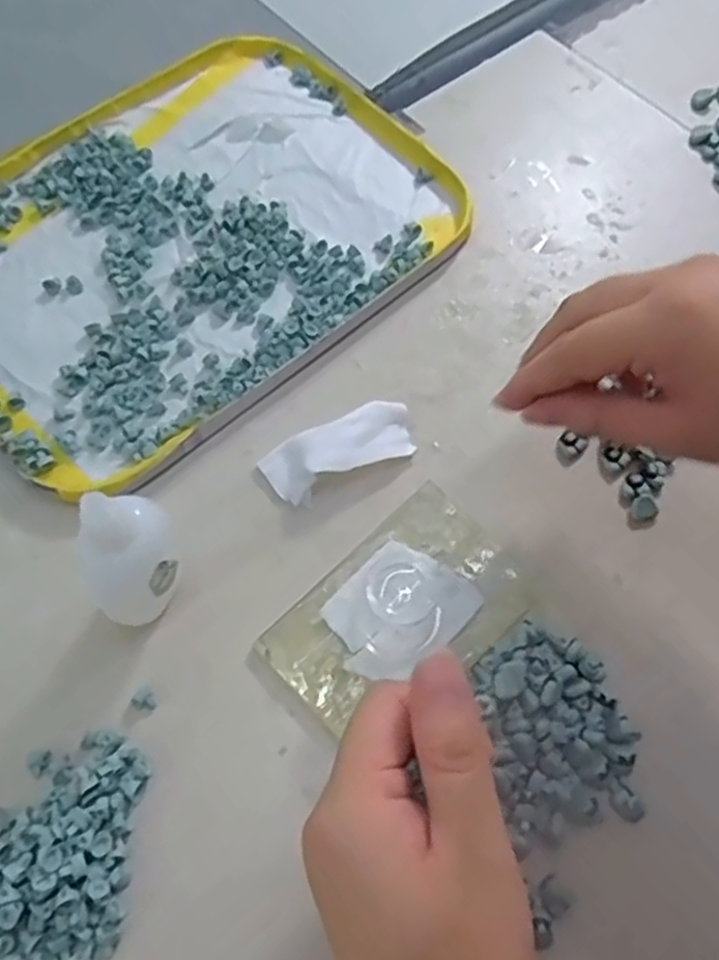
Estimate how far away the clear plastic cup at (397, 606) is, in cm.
28.8
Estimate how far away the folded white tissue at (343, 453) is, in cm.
33.3
